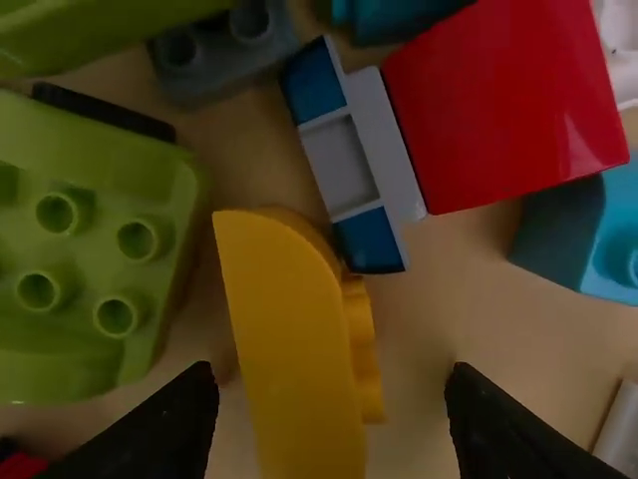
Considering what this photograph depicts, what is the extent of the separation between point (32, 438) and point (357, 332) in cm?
10.2

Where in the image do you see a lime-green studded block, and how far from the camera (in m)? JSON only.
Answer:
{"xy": [91, 240], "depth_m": 0.077}

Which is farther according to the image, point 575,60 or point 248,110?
point 248,110

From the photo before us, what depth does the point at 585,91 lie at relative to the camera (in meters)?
0.061

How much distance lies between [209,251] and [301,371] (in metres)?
0.043

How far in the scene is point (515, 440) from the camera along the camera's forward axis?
0.203 ft

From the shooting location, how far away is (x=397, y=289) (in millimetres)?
96

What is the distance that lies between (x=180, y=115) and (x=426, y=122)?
5.8 cm

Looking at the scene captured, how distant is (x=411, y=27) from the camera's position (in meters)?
0.081

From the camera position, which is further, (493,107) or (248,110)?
(248,110)

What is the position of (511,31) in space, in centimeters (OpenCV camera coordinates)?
(3.0, -3.4, 6.2)

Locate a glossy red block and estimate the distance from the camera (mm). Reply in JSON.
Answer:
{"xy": [503, 100], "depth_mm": 65}

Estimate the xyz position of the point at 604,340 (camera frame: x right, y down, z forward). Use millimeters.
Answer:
(69, 24, 96)

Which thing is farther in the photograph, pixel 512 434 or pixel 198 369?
pixel 198 369

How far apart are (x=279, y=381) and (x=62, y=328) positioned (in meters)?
0.045

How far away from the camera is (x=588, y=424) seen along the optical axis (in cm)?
9.9

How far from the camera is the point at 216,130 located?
9.3 centimetres

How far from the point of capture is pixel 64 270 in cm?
7.7

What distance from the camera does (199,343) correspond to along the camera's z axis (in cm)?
10.1
